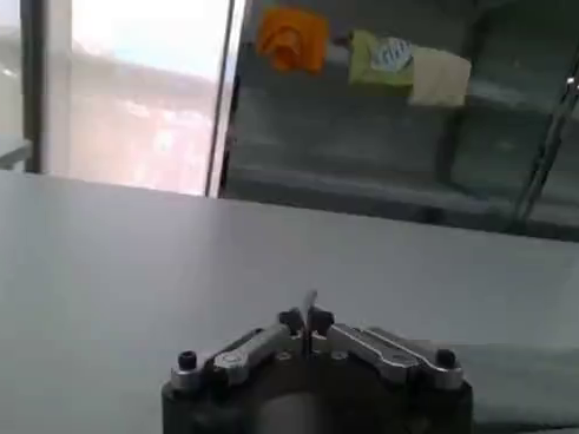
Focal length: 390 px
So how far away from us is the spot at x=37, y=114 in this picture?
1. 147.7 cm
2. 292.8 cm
1. 147.7 cm

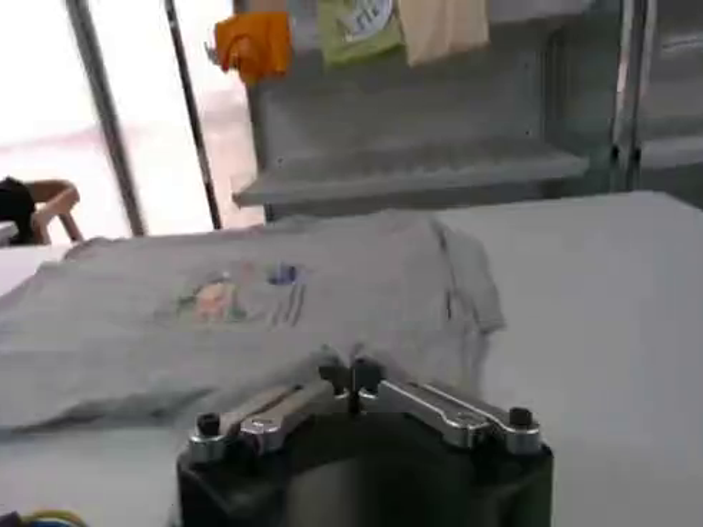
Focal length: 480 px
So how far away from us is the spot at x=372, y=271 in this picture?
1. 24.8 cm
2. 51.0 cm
2. 51.0 cm

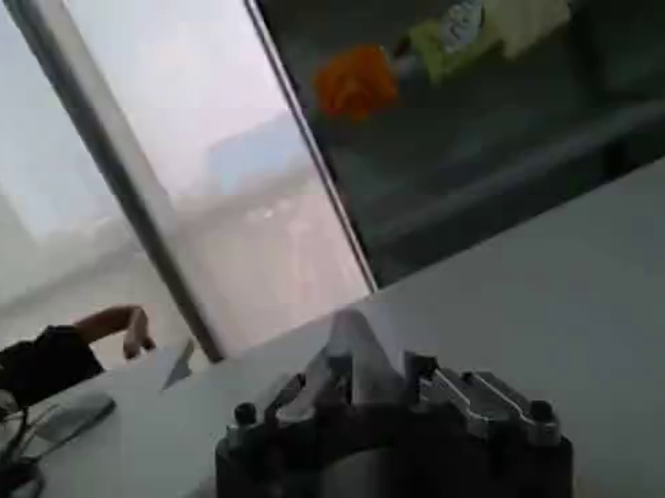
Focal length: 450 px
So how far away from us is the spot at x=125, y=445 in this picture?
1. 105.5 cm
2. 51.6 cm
2. 51.6 cm

